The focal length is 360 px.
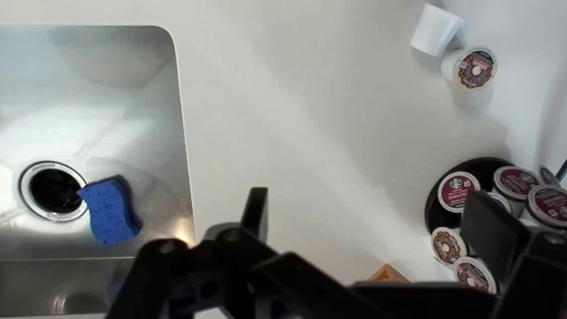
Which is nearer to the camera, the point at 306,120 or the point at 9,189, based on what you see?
the point at 306,120

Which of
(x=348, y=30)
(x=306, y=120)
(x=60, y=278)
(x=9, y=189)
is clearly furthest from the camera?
(x=60, y=278)

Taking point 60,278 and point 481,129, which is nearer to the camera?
point 481,129

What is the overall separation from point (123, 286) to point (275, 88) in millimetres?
363

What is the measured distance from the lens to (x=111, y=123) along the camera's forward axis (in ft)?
1.519

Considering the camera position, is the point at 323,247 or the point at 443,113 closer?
the point at 443,113

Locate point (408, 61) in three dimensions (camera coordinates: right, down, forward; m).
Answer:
(0.148, -0.117, 0.429)

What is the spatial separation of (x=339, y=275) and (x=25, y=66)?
487 mm

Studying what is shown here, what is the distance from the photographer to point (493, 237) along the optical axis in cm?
13.1

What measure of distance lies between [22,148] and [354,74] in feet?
1.402

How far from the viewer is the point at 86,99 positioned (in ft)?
1.479

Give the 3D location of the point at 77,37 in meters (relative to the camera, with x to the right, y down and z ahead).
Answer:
(-0.232, -0.137, 0.420)

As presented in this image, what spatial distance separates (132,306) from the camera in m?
0.086

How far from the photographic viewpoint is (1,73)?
437 mm

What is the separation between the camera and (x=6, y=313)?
1.833 feet

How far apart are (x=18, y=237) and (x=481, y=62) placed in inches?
25.30

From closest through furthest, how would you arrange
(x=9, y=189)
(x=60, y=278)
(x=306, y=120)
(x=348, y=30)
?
(x=348, y=30) < (x=306, y=120) < (x=9, y=189) < (x=60, y=278)

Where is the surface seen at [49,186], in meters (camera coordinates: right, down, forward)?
(-0.311, 0.036, 0.497)

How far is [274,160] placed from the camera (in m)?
0.470

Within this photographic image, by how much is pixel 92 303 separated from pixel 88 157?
0.237 m

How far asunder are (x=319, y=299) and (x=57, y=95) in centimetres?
47.4

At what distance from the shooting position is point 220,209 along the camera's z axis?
0.494 meters

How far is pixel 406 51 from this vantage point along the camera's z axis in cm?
42.5
